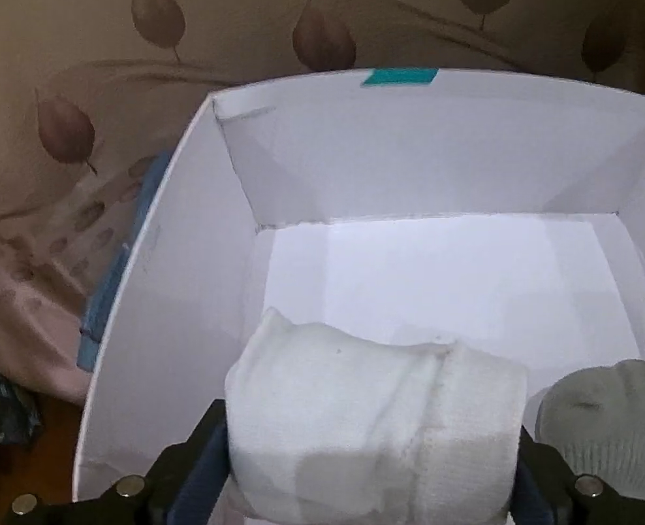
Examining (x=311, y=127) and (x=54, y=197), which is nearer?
(x=311, y=127)

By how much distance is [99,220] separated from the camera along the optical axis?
0.44 metres

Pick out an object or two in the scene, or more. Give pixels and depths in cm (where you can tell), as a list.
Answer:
- small grey knitted roll [614, 423]
- leaf-patterned fabric [169, 13]: 30.9 cm
- white cardboard box [431, 149]: 24.2 cm

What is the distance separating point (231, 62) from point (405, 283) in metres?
0.28

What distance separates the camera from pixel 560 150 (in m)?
0.23

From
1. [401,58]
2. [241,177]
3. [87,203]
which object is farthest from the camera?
[87,203]

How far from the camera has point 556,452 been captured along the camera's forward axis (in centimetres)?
7.7

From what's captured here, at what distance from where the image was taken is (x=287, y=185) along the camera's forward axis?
10.69 inches

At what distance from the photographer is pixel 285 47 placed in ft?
1.14

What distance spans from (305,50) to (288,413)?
35.3 cm

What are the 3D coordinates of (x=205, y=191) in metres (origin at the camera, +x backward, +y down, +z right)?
(-0.213, -0.039, -0.064)

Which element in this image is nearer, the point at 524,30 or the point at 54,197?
the point at 524,30

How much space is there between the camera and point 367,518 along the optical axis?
8.4 cm

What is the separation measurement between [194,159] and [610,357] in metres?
0.27

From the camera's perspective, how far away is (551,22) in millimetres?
289

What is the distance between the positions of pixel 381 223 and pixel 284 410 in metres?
0.21

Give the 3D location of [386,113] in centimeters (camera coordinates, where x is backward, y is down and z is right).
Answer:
(-22.6, -8.9, 3.6)

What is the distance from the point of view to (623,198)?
0.800 feet
